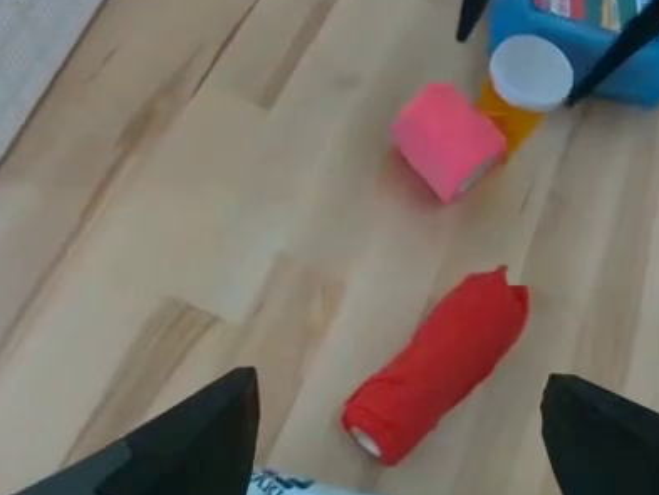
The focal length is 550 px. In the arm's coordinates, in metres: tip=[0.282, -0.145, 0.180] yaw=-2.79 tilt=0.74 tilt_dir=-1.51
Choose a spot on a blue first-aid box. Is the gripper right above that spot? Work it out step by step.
Blue first-aid box: pixel (575, 17)
Spot straight below the gripper: (277, 458)
Gap right in the image ≈ 0.174 m
Gap up in the image ≈ 0.277 m
Image right, in the arm's axes = (cos(yaw), sin(yaw)) = (cos(-2.79), sin(-2.79)) = (-0.939, -0.344)
Image up, in the arm's axes = (-sin(yaw), cos(yaw)) = (0.344, -0.939)
Move = gap right · image right + gap up · image up = 0.174 · (-0.939, -0.344) + 0.277 · (0.344, -0.939) = (-0.068, -0.320) m
New position = tip + move = (0.282, -0.145) + (-0.068, -0.320) = (0.214, -0.465) m
Distance to move = √((-0.068)² + (-0.320)²) = 0.327 m
Lined up (within 0.02 m)? 0.327 ≥ 0.02, so no
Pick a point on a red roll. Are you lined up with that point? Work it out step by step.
Red roll: pixel (401, 401)
Spot straight below the gripper: (277, 458)
Gap right in the image ≈ 0.060 m
Gap up in the image ≈ 0.028 m
Image right, in the arm's axes = (cos(yaw), sin(yaw)) = (cos(-2.79), sin(-2.79)) = (-0.939, -0.344)
Image up, in the arm's axes = (-sin(yaw), cos(yaw)) = (0.344, -0.939)
Move = gap right · image right + gap up · image up = 0.060 · (-0.939, -0.344) + 0.028 · (0.344, -0.939) = (-0.047, -0.047) m
New position = tip + move = (0.282, -0.145) + (-0.047, -0.047) = (0.235, -0.192) m
Distance to move = √((-0.047)² + (-0.047)²) = 0.066 m
Lined up (within 0.02 m)? 0.066 ≥ 0.02, so no
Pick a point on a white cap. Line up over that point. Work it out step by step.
White cap: pixel (532, 71)
Spot straight below the gripper: (277, 458)
Gap right in the image ≈ 0.123 m
Gap up in the image ≈ 0.208 m
Image right, in the arm's axes = (cos(yaw), sin(yaw)) = (cos(-2.79), sin(-2.79)) = (-0.939, -0.344)
Image up, in the arm's axes = (-sin(yaw), cos(yaw)) = (0.344, -0.939)
Move = gap right · image right + gap up · image up = 0.123 · (-0.939, -0.344) + 0.208 · (0.344, -0.939) = (-0.044, -0.238) m
New position = tip + move = (0.282, -0.145) + (-0.044, -0.238) = (0.238, -0.383) m
Distance to move = √((-0.044)² + (-0.238)²) = 0.242 m
Lined up to begin with (within 0.02 m)? 0.242 ≥ 0.02, so no
